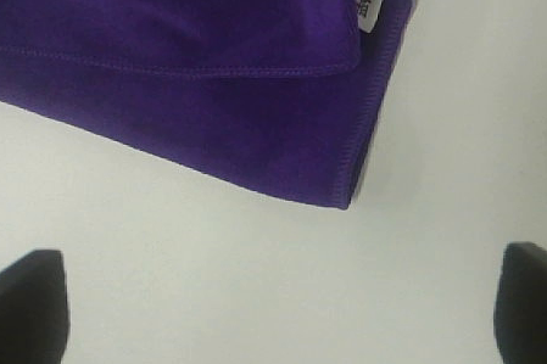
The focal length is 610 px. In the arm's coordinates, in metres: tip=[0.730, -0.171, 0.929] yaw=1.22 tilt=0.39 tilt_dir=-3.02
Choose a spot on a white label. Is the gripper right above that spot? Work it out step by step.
White label: at (367, 0)
Going straight down, the gripper lands at: (336, 191)
Error right in the picture: about 0.013 m
Error up in the picture: about 0.091 m
Picture right, in the arm's axes = (cos(yaw), sin(yaw)) = (cos(1.22), sin(1.22)) = (0.344, 0.939)
Picture up, in the arm's axes = (-sin(yaw), cos(yaw)) = (-0.939, 0.344)
Move = error right * picture right + error up * picture up = 0.013 * (0.344, 0.939) + 0.091 * (-0.939, 0.344) = (-0.081, 0.044) m
Goal = tip + move = (0.730, -0.171) + (-0.081, 0.044) = (0.649, -0.127) m
Length of the move = sqrt((-0.081)^2 + 0.044^2) = 0.092 m
Lined up (within 0.02 m)? 0.092 >= 0.02, so no
